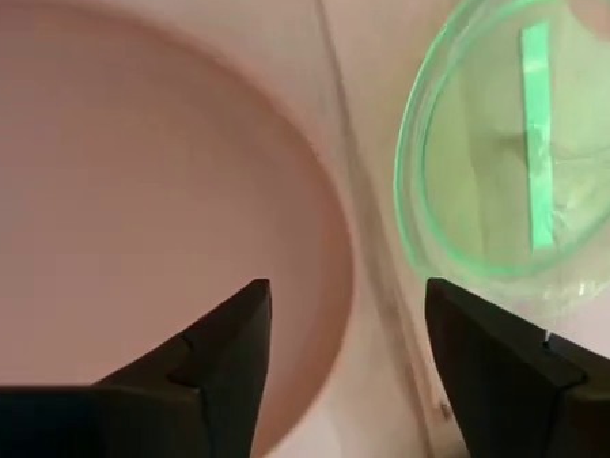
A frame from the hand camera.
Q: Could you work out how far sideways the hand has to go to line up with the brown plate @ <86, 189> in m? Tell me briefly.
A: Something like 0.080 m left.
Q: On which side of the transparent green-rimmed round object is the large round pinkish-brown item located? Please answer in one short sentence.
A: The large round pinkish-brown item is to the left of the transparent green-rimmed object.
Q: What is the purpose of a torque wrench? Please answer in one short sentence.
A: A torque wrench is used to tighten fasteners to a specified torque.
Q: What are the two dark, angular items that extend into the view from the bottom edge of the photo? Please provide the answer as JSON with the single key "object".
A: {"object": "gripper fingers"}
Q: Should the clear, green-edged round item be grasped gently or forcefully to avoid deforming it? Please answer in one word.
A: Gently
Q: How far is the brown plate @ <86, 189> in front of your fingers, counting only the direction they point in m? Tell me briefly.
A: Roughly 0.033 m ahead of the tips.
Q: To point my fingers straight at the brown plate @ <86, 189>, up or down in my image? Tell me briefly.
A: Direction: up.
